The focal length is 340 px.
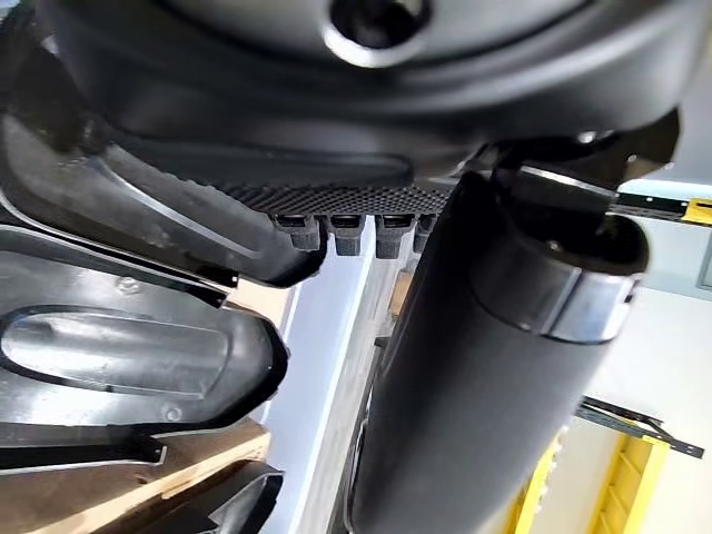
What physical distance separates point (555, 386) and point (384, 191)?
0.059 metres

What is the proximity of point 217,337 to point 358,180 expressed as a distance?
0.306m

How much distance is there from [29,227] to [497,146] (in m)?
0.244

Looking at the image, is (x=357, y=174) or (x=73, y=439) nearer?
(x=357, y=174)

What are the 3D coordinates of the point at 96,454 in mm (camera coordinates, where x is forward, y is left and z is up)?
(243, 201, -127)

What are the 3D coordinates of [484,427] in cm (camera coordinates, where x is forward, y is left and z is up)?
(7.2, -2.4, -3.1)

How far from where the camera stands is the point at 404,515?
0.294ft

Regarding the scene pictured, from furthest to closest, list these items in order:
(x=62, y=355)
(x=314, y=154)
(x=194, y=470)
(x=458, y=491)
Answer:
(x=194, y=470), (x=62, y=355), (x=458, y=491), (x=314, y=154)

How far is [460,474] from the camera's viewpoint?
80 mm

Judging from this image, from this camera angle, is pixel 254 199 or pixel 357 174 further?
pixel 254 199

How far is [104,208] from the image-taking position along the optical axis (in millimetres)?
210

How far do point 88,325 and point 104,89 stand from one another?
24.4 cm

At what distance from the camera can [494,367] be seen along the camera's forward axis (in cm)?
6.5

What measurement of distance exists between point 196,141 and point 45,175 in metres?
0.206

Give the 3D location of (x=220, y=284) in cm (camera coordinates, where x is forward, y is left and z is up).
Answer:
(27.8, 12.5, -0.3)

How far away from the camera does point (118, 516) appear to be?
23.8cm

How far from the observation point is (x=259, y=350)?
14.80 inches

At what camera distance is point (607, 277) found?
0.052m

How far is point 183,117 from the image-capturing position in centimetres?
5.0

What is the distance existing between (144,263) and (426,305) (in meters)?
0.231

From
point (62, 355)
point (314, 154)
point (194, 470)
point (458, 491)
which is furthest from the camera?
point (194, 470)

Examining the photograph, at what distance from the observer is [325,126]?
5.1cm

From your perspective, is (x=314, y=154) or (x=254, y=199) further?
(x=254, y=199)
